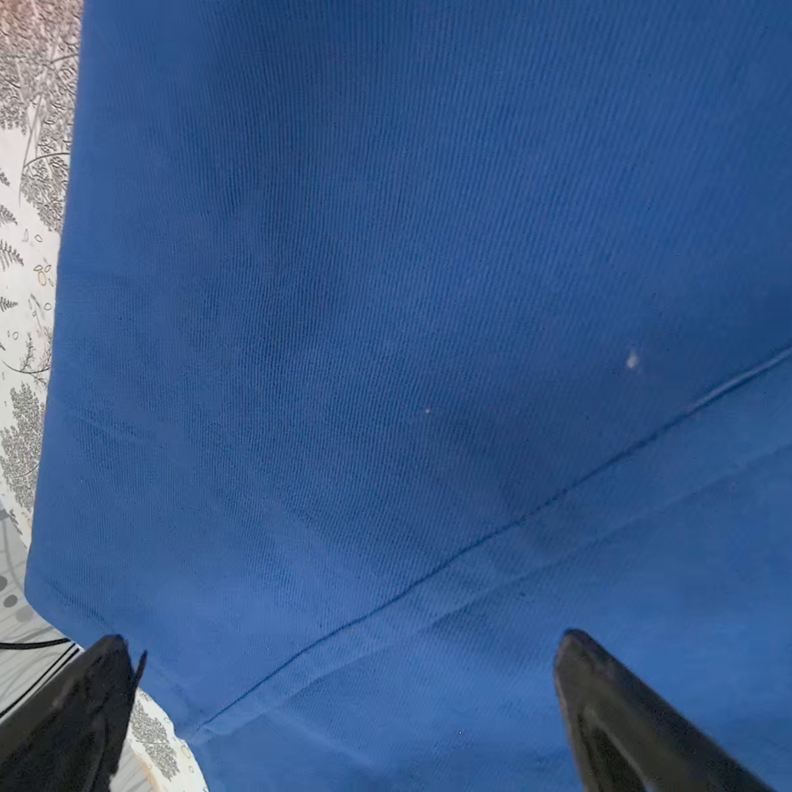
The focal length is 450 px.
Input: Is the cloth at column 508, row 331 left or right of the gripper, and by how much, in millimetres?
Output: Estimate: 44mm right.
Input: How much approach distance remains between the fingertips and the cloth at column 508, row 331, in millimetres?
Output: 43mm ahead.
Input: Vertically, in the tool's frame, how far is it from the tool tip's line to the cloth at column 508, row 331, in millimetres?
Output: Offset is 52mm up.
